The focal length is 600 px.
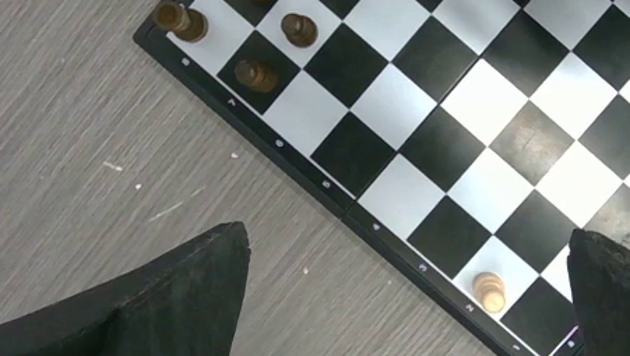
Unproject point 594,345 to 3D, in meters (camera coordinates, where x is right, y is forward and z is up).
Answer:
(0.059, 0.120, -0.035)

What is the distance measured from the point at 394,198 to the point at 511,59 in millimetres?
92

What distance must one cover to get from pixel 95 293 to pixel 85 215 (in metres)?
0.265

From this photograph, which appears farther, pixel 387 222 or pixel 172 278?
pixel 387 222

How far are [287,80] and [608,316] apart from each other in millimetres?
227

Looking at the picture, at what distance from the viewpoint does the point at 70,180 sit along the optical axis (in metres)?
0.356

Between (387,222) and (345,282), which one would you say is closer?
(387,222)

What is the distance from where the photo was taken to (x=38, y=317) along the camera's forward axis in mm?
96

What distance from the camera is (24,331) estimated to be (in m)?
0.088

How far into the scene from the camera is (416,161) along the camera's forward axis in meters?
0.302

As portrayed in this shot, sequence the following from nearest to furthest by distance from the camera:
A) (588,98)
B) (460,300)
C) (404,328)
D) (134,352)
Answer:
(134,352), (588,98), (460,300), (404,328)

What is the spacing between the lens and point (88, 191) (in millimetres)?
354

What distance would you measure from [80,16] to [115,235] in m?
0.120

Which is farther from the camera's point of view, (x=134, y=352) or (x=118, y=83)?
(x=118, y=83)

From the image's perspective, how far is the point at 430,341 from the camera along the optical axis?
32.3 cm

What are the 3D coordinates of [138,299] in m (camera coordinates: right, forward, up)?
(-0.027, 0.100, -0.019)

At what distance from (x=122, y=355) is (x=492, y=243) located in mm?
236

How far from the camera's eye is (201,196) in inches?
13.47

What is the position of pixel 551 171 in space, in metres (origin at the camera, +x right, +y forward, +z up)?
(0.118, 0.289, 0.003)

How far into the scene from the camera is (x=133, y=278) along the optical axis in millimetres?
113

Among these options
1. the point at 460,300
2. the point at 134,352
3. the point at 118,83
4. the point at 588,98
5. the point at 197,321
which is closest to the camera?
the point at 134,352

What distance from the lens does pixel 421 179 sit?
0.302 metres

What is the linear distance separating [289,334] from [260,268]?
0.039 metres
